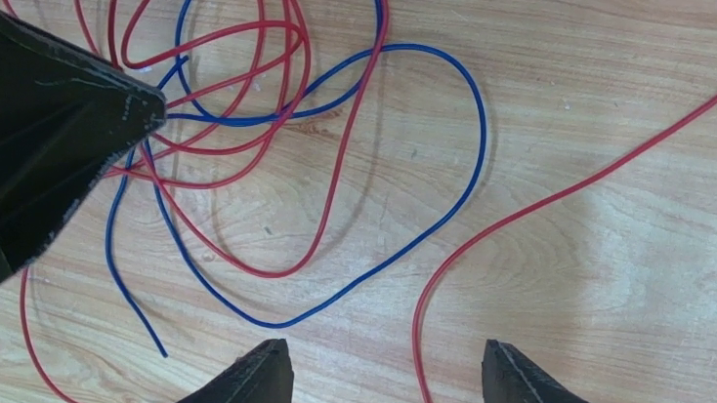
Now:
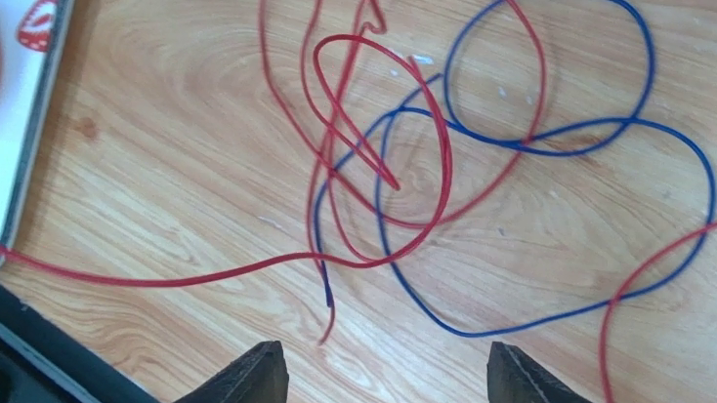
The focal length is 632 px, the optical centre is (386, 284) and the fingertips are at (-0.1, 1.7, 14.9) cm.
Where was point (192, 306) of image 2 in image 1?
out of view
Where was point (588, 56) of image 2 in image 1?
[302, 27]
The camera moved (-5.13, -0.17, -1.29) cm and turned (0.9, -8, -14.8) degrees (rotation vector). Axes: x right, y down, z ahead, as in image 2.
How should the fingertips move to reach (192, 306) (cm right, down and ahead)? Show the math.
Match in image 1: out of view, so can't triangulate
Estimated depth: about 32.4 cm
Right of the camera = (x - centre x) * depth / focal length = (192 - 386) * 32.4 / 632 = -9.9 cm
Down from the camera = (y - centre y) * depth / focal length = (306 - 284) * 32.4 / 632 = 1.1 cm
From the fingertips = (right, down, depth) - fingertips = (-9.9, 1.1, 32.4) - (-0.1, 1.7, 14.9) = (-9.8, -0.6, 17.5) cm
Would closing now pinch that exact spot? no
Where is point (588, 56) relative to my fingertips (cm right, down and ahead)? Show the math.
Match in image 1: (302, 27)
Lens distortion: small
Without the rotation = (302, 27) rotated by (-0.9, 8, 14.8) degrees = (456, 37)
Shift in x = 456 - 588 = -132 px
Pixels from centre = 456 - 386 = 70 px
Depth = (focal length * move right - pixels from centre * move ahead) / shift = (632 * (-5.13) - 70 * (-1.29)) / (-132) = (-3242.16 - (-90.3)) / (-132) = -3151.86 / (-132) = 23.9 cm
Right of the camera = (x - centre x) * depth / focal length = (588 - 386) * 23.9 / 632 = 7.6 cm
Down from the camera = (y - centre y) * depth / focal length = (56 - 284) * 23.9 / 632 = -8.6 cm
From the fingertips = (right, down, depth) - fingertips = (7.6, -8.6, 23.9) - (-0.1, 1.7, 14.9) = (7.7, -10.3, 9.0) cm
Would closing now pinch that exact spot? no
